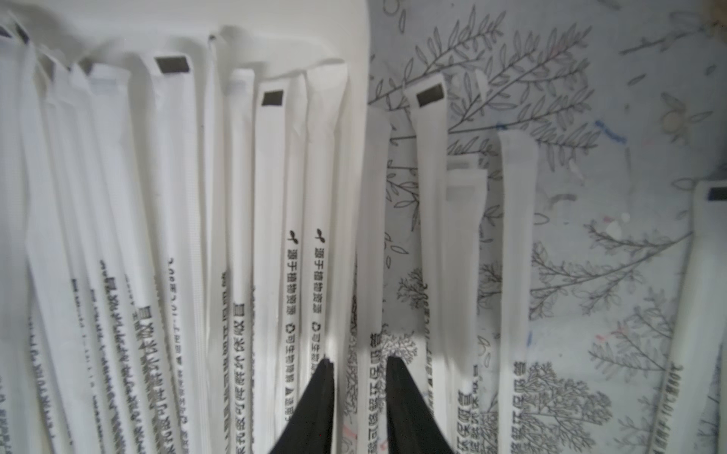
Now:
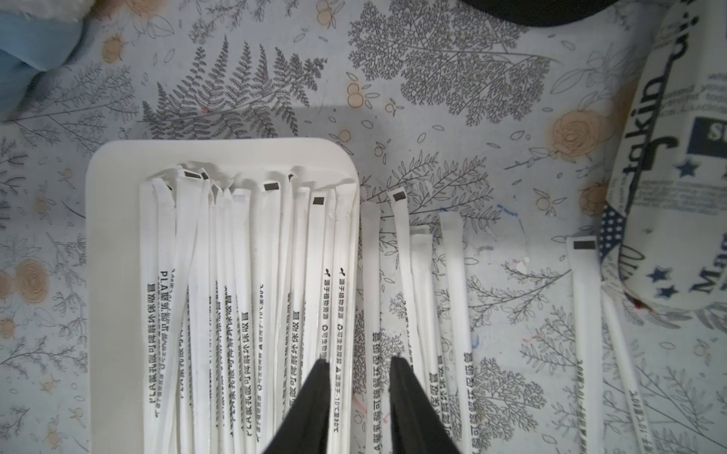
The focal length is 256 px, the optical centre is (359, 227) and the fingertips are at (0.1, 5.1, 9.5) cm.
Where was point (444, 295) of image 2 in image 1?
[488, 273]
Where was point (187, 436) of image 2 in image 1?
out of view
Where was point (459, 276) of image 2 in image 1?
[523, 242]
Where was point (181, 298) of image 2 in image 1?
[19, 282]
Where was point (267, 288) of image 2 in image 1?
[184, 265]
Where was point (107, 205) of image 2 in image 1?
out of view
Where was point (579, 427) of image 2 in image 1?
[651, 446]
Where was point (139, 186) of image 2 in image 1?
out of view
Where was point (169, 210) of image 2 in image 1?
out of view
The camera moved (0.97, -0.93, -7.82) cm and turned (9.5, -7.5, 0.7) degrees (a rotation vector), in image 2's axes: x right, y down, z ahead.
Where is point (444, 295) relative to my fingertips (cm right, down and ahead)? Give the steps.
Same point in image 1: (488, 273)
Lens distortion: small
With the camera's turn undone = (488, 273) rotated by (-9.5, 7.5, -0.7) degrees = (542, 322)
Shift in x = 542 - 444 = 98 px
Pixels from centre = 542 - 359 = 183 px
Depth = (focal length × move right - pixels from centre × move ahead) / shift = (256 × 0.97 - 183 × (-7.82)) / 98 = (248.32 - (-1431.06)) / 98 = 1679.38 / 98 = 17.1 cm
Right of the camera ≈ 5.7 cm
Down from the camera ≈ 4.3 cm
From the fingertips = (right, down, depth) - fingertips = (5.7, 4.3, 17.1) - (0.1, 5.1, 9.5) = (5.6, -0.8, 7.6) cm
Between the fingers? no
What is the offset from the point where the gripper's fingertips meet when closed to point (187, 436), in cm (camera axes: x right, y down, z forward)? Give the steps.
Same point in image 1: out of view, so can't triangulate
Depth by eye ≈ 19.9 cm
Right of the camera ≈ -13.4 cm
Down from the camera ≈ 15.3 cm
From the fingertips = (right, down, depth) - fingertips = (-13.4, 15.3, 19.9) - (0.1, 5.1, 9.5) = (-13.5, 10.2, 10.4) cm
Between the fingers? no
